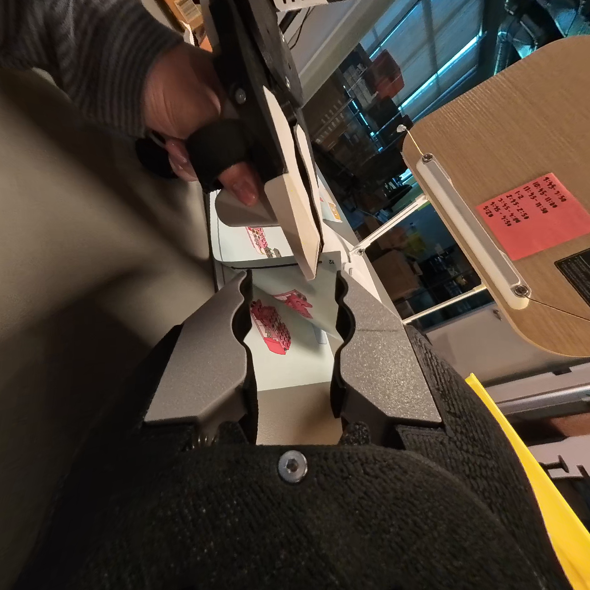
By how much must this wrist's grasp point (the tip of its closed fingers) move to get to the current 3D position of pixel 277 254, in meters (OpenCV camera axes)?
(-0.018, -0.029, 0.106)

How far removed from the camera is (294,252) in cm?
14.8

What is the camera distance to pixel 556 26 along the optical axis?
2636 millimetres

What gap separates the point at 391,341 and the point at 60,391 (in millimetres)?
126

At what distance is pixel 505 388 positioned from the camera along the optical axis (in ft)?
10.28

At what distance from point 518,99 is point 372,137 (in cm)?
450.6

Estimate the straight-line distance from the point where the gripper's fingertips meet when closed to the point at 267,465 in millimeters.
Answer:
114

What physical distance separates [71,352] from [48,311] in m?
0.02

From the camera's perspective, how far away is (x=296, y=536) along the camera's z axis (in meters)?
0.04

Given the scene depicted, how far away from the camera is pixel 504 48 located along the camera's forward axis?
353.0 cm

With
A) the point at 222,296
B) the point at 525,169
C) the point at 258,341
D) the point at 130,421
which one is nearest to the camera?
the point at 130,421

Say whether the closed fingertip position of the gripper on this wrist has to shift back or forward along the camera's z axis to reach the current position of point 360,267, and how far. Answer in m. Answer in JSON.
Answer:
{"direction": "forward", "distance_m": 0.293}

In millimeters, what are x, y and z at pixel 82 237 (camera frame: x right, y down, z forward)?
(-109, -29, 127)

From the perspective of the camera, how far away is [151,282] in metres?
0.14

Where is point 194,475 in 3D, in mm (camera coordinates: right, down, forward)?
(-20, 36, 49)

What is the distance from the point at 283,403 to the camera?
0.17 metres

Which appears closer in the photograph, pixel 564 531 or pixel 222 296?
pixel 222 296

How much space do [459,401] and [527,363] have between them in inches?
165.56

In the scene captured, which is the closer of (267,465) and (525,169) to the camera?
(267,465)

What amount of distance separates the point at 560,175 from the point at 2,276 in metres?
0.46

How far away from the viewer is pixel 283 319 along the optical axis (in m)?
0.22

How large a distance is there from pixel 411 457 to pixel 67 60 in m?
0.22

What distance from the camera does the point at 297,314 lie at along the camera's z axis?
237 mm

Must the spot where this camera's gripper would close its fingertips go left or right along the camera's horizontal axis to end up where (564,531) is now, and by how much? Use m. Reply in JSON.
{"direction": "right", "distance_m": 0.220}

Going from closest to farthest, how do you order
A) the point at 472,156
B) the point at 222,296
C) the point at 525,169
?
the point at 222,296, the point at 525,169, the point at 472,156

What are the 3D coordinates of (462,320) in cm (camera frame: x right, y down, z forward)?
(229.3, 35.2, 339.2)

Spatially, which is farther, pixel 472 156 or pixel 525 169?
pixel 472 156
